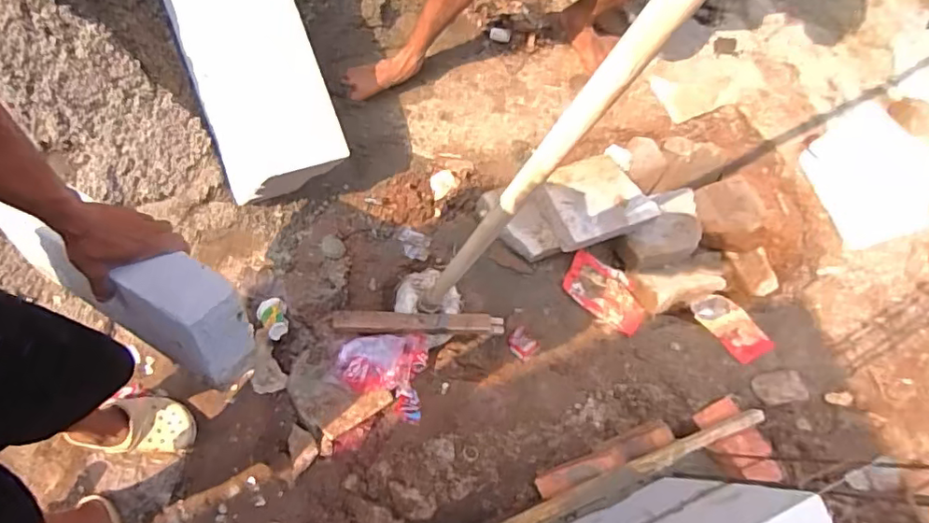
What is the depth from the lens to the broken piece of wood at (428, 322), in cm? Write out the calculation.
Edges: (330, 322), (503, 324)
Real size across the view ≈ 38.3 cm
Size in the image = sqrt((503 - 330)^2 + (324 - 322)^2) = 173 px
Focal length ≈ 570 px
Depth = focal length * real size / size in the image = 570 * 38.3 / 173 = 126.2 cm
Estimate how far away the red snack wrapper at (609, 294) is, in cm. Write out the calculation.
Edges: (566, 271), (645, 318)
Real size across the view ≈ 24.0 cm
Size in the image = sqrt((645 - 566)^2 + (318 - 271)^2) = 92 px
Depth = focal length * real size / size in the image = 570 * 24.0 / 92 = 148.7 cm
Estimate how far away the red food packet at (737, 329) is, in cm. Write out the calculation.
Edges: (703, 298), (762, 356)
Real size across the view ≈ 22.1 cm
Size in the image = sqrt((762 - 703)^2 + (356 - 298)^2) = 83 px
Depth = focal length * real size / size in the image = 570 * 22.1 / 83 = 151.8 cm
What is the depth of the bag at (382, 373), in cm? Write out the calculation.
Edges: (335, 363), (427, 363)
Real size across the view ≈ 20.6 cm
Size in the image = 427 - 335 = 92 px
Depth = focal length * real size / size in the image = 570 * 20.6 / 92 = 127.6 cm
